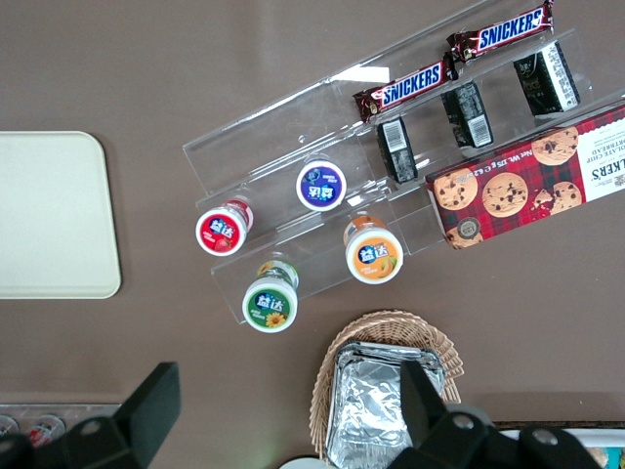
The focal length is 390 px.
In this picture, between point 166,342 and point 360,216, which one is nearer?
point 360,216

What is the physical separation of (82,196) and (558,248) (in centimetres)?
72.6

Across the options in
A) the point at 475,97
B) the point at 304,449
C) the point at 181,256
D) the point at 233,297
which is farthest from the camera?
the point at 304,449

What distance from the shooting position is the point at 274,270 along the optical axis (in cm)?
44.0

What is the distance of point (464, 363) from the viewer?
643 millimetres

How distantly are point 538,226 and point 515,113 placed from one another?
6.77 inches

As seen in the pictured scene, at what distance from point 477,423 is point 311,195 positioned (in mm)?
316

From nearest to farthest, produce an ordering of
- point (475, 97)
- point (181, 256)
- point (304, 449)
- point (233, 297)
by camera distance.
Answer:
1. point (475, 97)
2. point (233, 297)
3. point (181, 256)
4. point (304, 449)

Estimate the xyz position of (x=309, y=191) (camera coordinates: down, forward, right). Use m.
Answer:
(-0.041, 0.399, -0.010)

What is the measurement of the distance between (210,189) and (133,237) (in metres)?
0.146

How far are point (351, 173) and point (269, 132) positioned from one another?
0.132 m

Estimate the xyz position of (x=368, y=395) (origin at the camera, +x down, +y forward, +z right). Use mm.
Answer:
(233, 554, 71)

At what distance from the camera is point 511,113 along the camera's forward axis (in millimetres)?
550

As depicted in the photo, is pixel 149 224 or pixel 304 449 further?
pixel 304 449

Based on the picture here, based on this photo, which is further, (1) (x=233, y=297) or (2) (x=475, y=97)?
(1) (x=233, y=297)

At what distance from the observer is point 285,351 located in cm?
63.2

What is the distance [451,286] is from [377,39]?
0.381 meters

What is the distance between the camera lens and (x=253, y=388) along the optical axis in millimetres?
647

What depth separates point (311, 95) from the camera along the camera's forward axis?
0.547 m

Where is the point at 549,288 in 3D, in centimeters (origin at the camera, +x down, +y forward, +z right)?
(9.0, 61.2, 36.2)

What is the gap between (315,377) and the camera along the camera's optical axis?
639 millimetres

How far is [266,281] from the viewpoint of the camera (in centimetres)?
39.4

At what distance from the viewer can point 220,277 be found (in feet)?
1.696
